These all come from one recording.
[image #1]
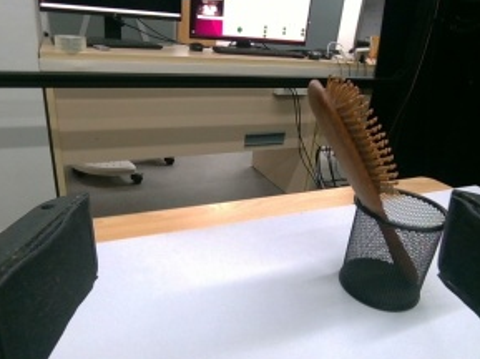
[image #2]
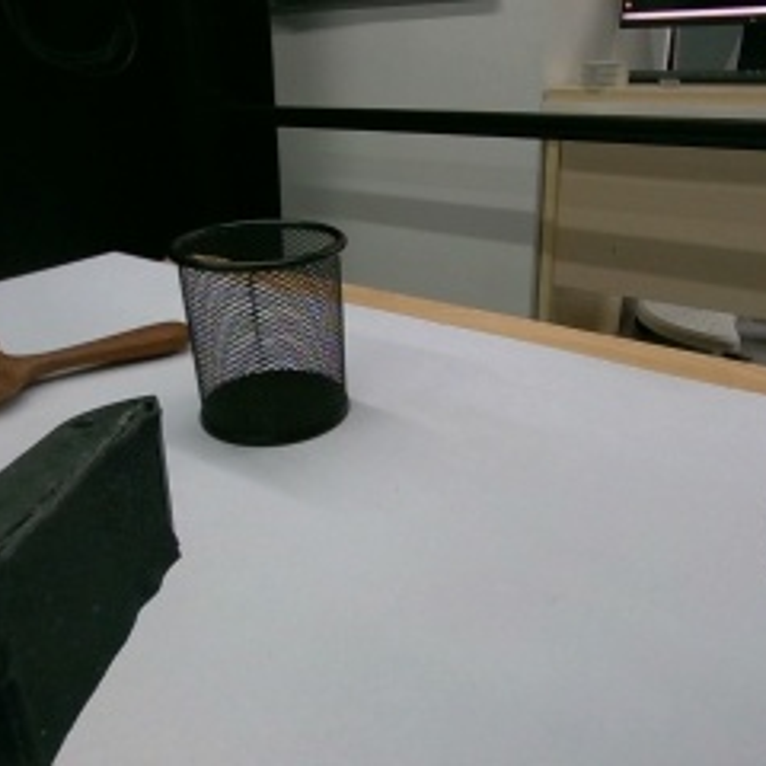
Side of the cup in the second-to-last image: right.
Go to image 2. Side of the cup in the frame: left.
